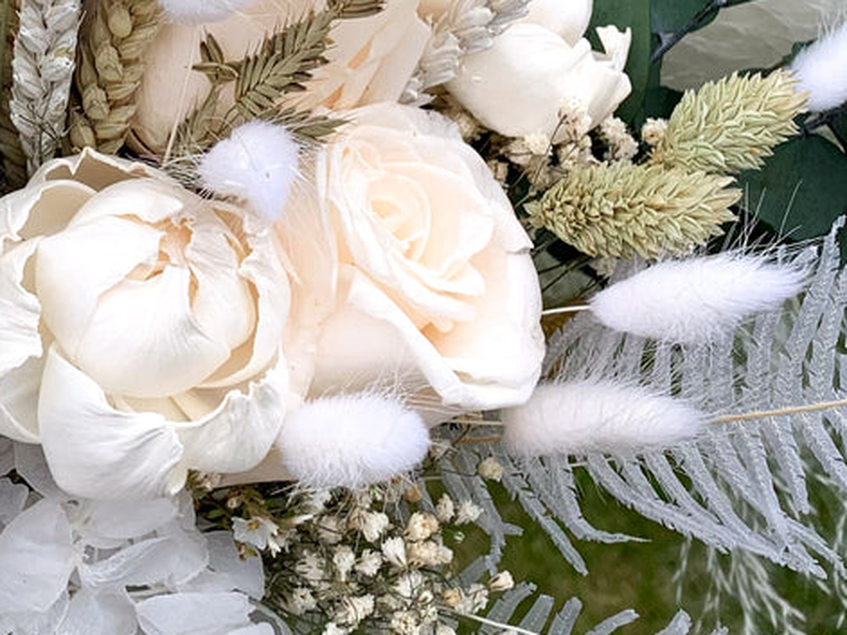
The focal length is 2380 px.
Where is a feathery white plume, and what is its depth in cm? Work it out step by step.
Position in the image: (696, 295)
Opposite edges: (594, 313), (806, 274)
Size in pixels = sqrt((806 - 594)^2 + (313 - 274)^2) = 216 px
True size: about 3.6 cm
Depth = focal length * true size / size in pixels = 2380 * 3.6 / 216 = 39.7 cm
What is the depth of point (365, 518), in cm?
41.3
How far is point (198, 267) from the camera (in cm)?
38.4
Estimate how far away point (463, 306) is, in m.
0.39
